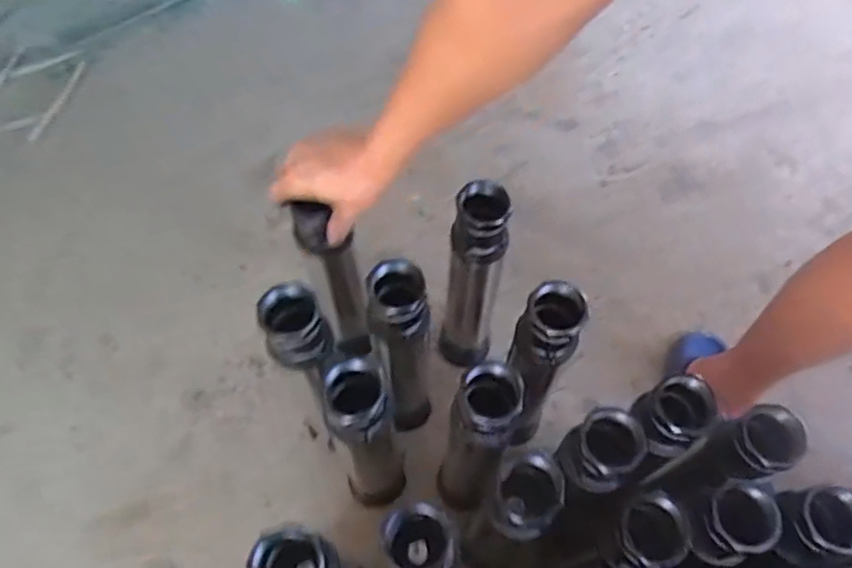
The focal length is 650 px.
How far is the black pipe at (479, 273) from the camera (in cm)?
80.4
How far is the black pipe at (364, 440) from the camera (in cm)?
69.0
